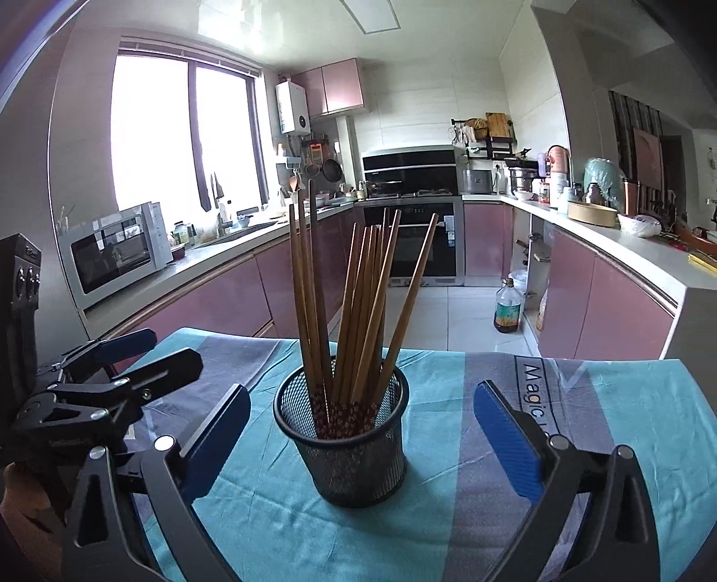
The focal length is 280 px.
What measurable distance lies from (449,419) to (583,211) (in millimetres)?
949

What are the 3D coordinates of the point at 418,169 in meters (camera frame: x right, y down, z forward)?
(0.548, -1.338, 2.321)

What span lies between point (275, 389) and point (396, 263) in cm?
219.0

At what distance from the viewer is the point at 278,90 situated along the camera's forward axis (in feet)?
6.043

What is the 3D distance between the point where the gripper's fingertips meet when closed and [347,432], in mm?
67

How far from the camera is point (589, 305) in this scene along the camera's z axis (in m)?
0.680

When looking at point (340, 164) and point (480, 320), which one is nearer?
point (480, 320)

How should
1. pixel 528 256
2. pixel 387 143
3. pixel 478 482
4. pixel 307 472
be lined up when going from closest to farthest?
pixel 478 482 → pixel 307 472 → pixel 528 256 → pixel 387 143

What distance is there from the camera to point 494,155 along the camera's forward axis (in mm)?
2120

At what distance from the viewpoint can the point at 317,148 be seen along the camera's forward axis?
2421 mm

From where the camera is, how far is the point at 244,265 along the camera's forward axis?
994 millimetres

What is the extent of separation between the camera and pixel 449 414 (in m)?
0.249

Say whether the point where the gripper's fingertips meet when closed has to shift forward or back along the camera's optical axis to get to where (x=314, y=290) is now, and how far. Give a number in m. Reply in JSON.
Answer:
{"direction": "forward", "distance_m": 0.046}

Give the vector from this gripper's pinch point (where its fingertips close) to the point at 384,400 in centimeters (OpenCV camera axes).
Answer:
(1.6, 2.6, 5.4)

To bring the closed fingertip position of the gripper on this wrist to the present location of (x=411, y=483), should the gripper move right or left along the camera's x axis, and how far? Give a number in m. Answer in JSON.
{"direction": "right", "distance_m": 0.040}

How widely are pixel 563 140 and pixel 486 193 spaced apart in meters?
0.936

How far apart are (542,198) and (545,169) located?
0.724ft

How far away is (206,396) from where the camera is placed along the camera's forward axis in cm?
30.9

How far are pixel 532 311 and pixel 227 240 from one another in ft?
6.072

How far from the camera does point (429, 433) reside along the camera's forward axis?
0.234 metres

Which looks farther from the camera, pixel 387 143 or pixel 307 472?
pixel 387 143

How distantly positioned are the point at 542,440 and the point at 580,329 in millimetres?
1004

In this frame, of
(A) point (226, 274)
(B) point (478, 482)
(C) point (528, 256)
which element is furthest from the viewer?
(C) point (528, 256)

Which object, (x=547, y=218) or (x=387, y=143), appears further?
(x=387, y=143)

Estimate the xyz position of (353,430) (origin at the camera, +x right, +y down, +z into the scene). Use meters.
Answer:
(-0.004, 0.082, 0.176)

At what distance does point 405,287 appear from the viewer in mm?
2452

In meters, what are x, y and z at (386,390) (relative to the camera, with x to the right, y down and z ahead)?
(0.018, 0.054, 0.182)
